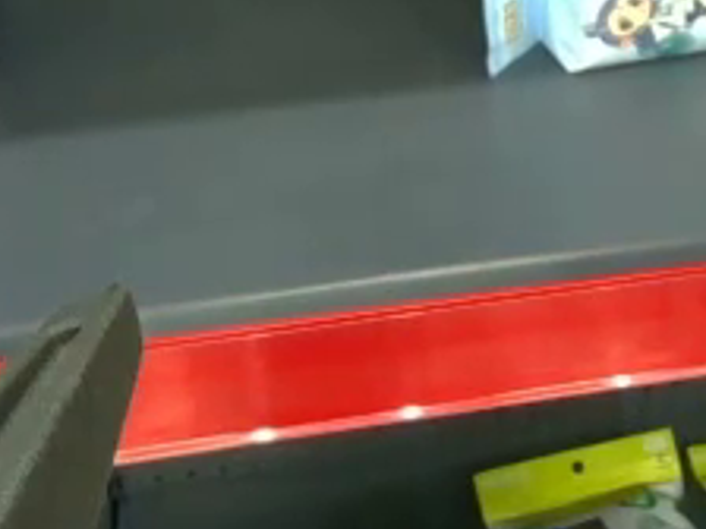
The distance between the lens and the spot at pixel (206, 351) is 34 cm.
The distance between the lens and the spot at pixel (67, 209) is 40 cm.
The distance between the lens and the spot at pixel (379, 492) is 81 cm.
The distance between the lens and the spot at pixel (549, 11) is 45 cm.
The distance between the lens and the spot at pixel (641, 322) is 34 cm.
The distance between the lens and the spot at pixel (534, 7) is 46 cm.
